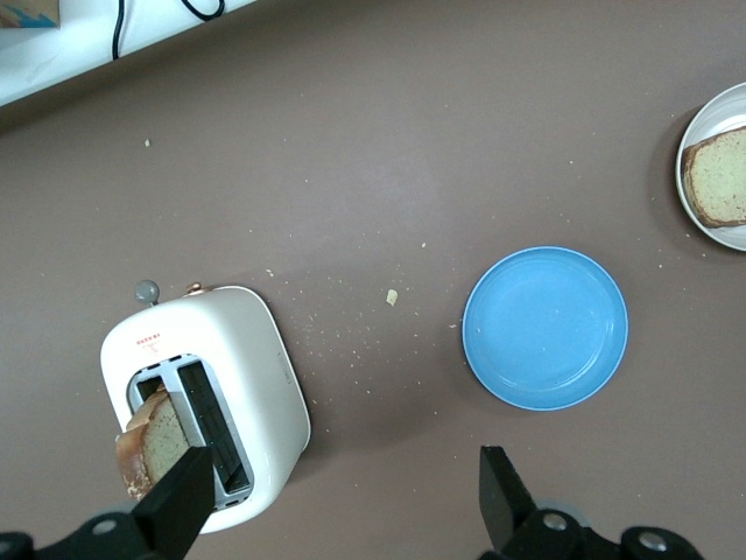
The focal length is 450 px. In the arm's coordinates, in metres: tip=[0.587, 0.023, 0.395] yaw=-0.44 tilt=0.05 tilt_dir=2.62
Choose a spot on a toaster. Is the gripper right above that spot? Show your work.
Toaster: pixel (211, 344)
Where the gripper would land: (384, 307)
Gap right in the picture ≈ -0.153 m
Gap up in the picture ≈ -0.010 m
Picture right, in the arm's axes = (cos(yaw), sin(yaw)) = (cos(-0.44), sin(-0.44)) = (0.905, -0.426)
Picture up, in the arm's axes = (-sin(yaw), cos(yaw)) = (0.426, 0.905)
Move = gap right × picture right + gap up × picture up = -0.153 × (0.905, -0.426) + (-0.010) × (0.426, 0.905) = (-0.143, 0.056) m
New position = tip + move = (0.587, 0.023) + (-0.143, 0.056) = (0.444, 0.079) m
Distance to move = √((-0.143)² + 0.056²) = 0.154 m
Lined up (within 0.02 m)? 0.154 ≥ 0.02, so no
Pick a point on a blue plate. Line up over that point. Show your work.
Blue plate: pixel (544, 315)
Where the gripper would land: (384, 307)
Gap right in the picture ≈ 0.197 m
Gap up in the picture ≈ -0.012 m
Picture right, in the arm's axes = (cos(yaw), sin(yaw)) = (cos(-0.44), sin(-0.44)) = (0.905, -0.426)
Picture up, in the arm's axes = (-sin(yaw), cos(yaw)) = (0.426, 0.905)
Move = gap right × picture right + gap up × picture up = 0.197 × (0.905, -0.426) + (-0.012) × (0.426, 0.905) = (0.173, -0.095) m
New position = tip + move = (0.587, 0.023) + (0.173, -0.095) = (0.760, -0.072) m
Distance to move = √(0.173² + (-0.095)²) = 0.197 m
Lined up before moving (within 0.02 m)? 0.197 ≥ 0.02, so no
